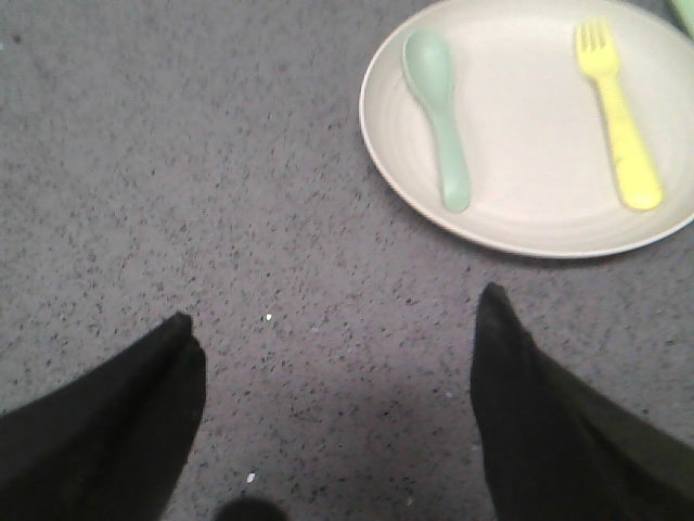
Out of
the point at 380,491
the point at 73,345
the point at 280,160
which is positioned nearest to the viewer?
the point at 380,491

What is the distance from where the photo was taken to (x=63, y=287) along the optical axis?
1.079 feet

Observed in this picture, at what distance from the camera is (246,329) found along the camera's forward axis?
0.998ft

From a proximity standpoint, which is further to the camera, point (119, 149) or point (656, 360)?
point (119, 149)

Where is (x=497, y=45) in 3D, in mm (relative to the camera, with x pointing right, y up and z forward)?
(107, 138, 385)

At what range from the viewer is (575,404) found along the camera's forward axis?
8.0cm

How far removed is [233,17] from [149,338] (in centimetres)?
40.1

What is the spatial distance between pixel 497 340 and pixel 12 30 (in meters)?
0.514

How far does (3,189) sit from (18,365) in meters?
0.134

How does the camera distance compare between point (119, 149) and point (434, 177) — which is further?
point (119, 149)

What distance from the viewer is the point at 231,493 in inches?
10.38

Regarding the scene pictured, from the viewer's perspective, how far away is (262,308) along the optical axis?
31.0 centimetres

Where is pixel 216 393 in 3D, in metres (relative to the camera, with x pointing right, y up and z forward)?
(-0.071, -0.085, 0.288)

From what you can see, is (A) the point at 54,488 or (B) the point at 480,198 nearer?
(A) the point at 54,488

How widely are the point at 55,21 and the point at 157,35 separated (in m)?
0.100

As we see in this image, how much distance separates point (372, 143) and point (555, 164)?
11.9 cm

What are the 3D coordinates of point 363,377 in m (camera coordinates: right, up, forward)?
(0.008, -0.075, 0.284)

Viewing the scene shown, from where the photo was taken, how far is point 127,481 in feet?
0.263

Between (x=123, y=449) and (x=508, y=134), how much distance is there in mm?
324

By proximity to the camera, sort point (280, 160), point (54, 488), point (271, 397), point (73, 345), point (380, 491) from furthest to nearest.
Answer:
1. point (280, 160)
2. point (73, 345)
3. point (271, 397)
4. point (380, 491)
5. point (54, 488)

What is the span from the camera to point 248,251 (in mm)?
329

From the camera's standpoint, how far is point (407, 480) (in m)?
0.259

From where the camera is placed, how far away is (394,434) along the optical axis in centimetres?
26.9
